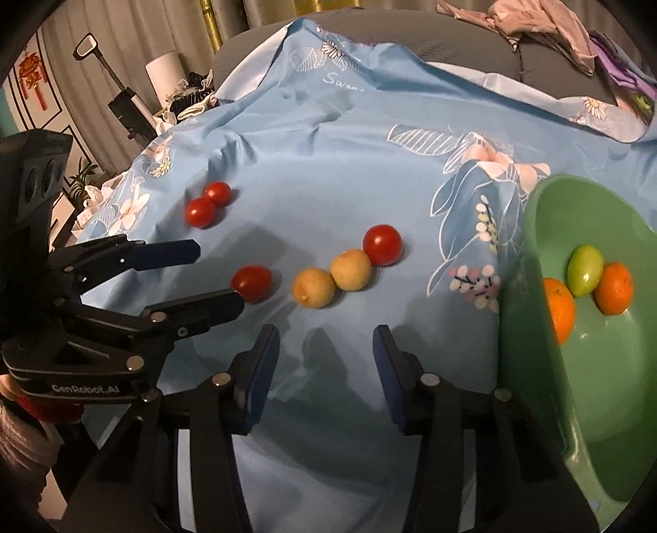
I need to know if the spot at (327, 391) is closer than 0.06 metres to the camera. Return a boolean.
False

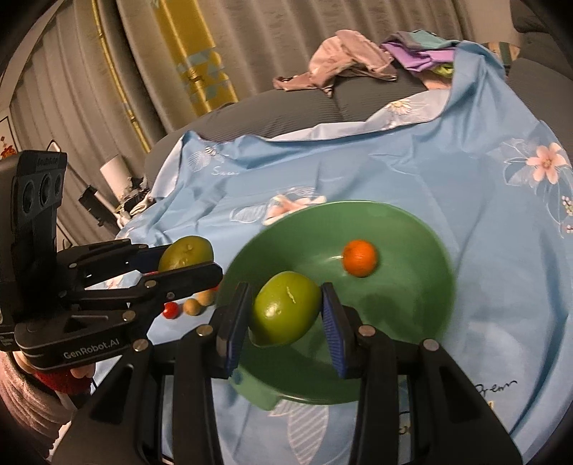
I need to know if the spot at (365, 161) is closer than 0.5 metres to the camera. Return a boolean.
True

